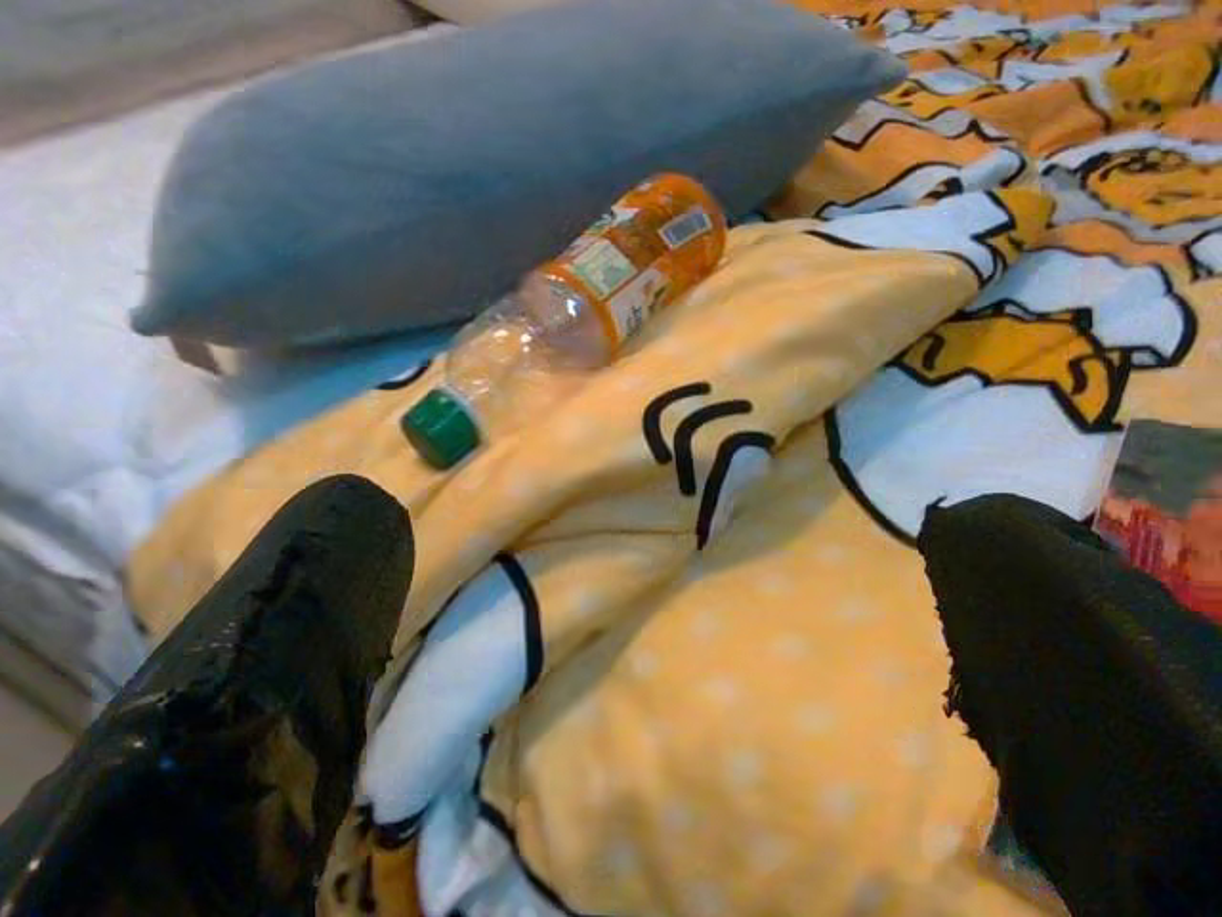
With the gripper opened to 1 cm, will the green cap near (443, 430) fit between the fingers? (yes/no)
No

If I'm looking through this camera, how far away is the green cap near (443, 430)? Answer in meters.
0.327 m

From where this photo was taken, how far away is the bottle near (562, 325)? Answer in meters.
0.360 m

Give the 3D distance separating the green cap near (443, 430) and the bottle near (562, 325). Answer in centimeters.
7.6 cm

